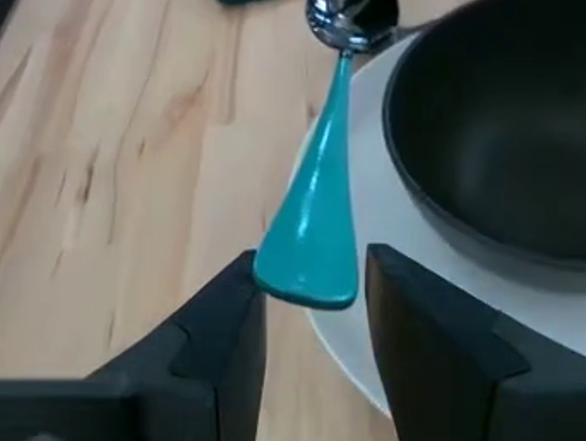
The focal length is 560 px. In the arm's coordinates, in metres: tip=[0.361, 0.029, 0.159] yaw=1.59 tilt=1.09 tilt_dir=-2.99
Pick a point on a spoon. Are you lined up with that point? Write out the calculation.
Spoon: pixel (304, 263)
Going straight down, the gripper lands at: (313, 270)
Error right in the image ≈ 0.000 m
Error up in the image ≈ -0.005 m
Image right, in the arm's axes = (cos(yaw), sin(yaw)) = (cos(1.59), sin(1.59)) = (-0.019, 1.000)
Image up, in the arm's axes = (-sin(yaw), cos(yaw)) = (-1.000, -0.019)
Move = error right × image right + error up × image up = 0.000 × (-0.019, 1.000) + (-0.005) × (-1.000, -0.019) = (0.005, 0.000) m
Target = tip + move = (0.361, 0.029) + (0.005, 0.000) = (0.366, 0.029) m
Distance to move = √(0.005² + 0.000²) = 0.005 m
Lined up (within 0.02 m)? 0.005 < 0.02, so yes
